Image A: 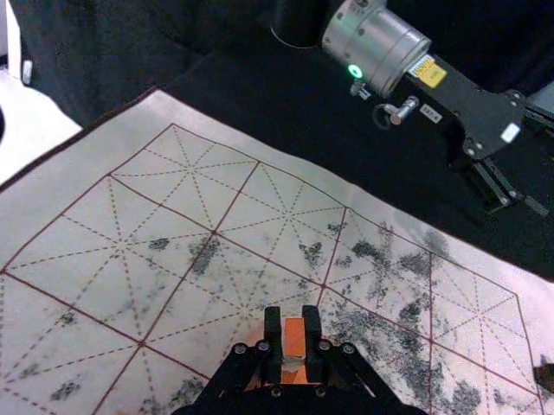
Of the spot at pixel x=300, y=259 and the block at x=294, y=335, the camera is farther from the spot at pixel x=300, y=259.
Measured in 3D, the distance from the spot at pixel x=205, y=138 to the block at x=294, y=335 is 10 in.
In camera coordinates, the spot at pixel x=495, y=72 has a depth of 29 in.
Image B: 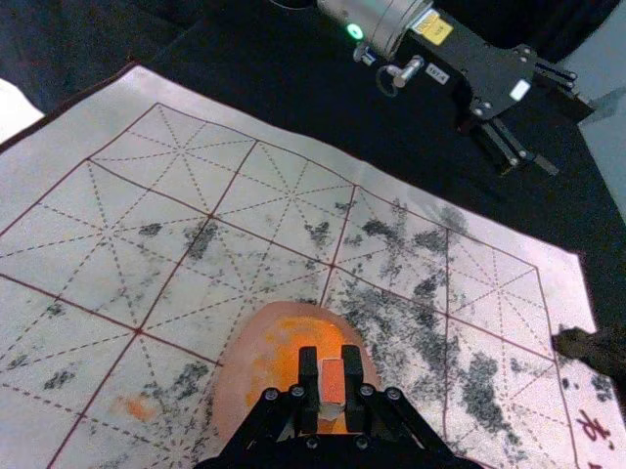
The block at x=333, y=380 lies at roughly 6 in from the camera.
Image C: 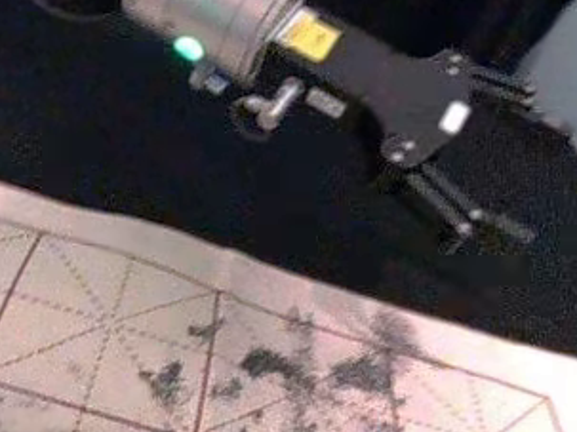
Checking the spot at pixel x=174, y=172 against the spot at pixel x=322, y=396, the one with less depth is the spot at pixel x=322, y=396.
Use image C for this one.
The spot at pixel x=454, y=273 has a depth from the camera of 20 in.
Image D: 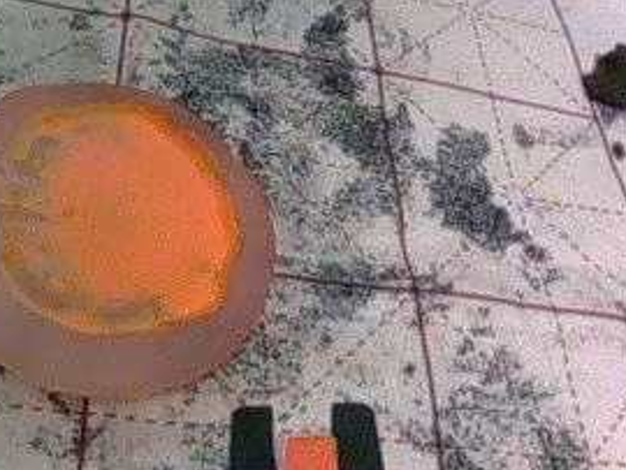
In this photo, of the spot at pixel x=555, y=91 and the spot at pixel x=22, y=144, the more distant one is the spot at pixel x=555, y=91.
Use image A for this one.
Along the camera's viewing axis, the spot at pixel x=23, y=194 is 9 in out.
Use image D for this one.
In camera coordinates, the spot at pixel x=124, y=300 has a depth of 10 in.
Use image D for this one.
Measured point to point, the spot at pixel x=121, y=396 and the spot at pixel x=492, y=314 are 5 in apart.
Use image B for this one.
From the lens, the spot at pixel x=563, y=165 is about 21 in away.
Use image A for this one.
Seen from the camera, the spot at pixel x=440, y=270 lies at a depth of 13 in.
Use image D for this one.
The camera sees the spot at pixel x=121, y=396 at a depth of 9 in.
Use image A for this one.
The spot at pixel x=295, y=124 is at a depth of 16 in.
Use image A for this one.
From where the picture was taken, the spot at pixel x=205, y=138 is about 14 in away.
